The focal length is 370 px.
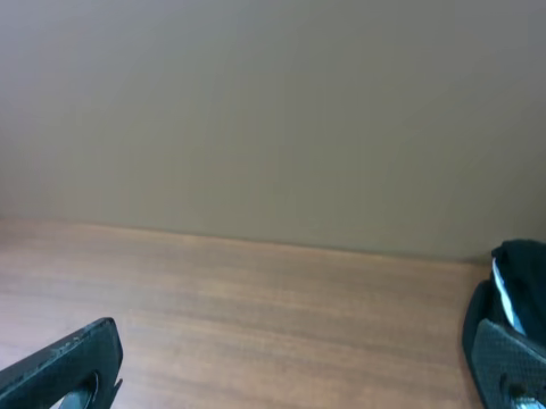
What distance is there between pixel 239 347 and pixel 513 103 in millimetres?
477

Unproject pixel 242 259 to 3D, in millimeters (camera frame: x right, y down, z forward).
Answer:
(-50, 95, 642)

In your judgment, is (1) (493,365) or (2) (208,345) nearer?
(1) (493,365)

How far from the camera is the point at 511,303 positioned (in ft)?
1.418

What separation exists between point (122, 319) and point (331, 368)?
0.289m

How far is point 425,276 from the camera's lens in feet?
1.819

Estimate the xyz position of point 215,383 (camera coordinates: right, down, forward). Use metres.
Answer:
(-0.060, 0.190, 0.398)

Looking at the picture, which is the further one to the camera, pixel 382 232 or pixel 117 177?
pixel 117 177

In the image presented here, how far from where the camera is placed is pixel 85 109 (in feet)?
2.288

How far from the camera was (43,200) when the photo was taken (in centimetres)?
83.7

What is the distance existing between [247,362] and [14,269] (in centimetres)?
47.9

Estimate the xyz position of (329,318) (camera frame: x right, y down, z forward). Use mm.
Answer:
(75, 150, 481)

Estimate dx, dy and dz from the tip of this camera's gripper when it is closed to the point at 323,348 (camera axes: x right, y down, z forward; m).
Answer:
(0.052, 0.135, 0.337)

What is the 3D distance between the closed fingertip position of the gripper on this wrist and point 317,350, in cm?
36.6

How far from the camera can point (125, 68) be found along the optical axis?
2.083ft

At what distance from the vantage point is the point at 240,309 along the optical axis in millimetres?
514

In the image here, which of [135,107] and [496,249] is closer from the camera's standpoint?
[496,249]

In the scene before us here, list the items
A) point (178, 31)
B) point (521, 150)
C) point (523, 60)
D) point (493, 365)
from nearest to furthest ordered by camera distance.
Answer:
1. point (493, 365)
2. point (523, 60)
3. point (521, 150)
4. point (178, 31)

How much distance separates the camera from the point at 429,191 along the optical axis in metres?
0.555

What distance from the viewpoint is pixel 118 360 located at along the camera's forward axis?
0.322 ft

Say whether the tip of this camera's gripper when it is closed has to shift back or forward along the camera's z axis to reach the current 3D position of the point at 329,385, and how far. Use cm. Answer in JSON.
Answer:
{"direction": "forward", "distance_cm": 28.8}

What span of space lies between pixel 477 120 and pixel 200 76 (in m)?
0.422

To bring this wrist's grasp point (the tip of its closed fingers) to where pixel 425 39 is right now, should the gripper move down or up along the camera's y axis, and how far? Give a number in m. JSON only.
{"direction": "up", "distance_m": 0.254}

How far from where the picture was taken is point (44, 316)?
532 mm

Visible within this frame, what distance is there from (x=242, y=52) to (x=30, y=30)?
389mm

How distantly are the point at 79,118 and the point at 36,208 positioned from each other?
271 millimetres

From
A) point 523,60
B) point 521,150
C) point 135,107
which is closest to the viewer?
point 523,60
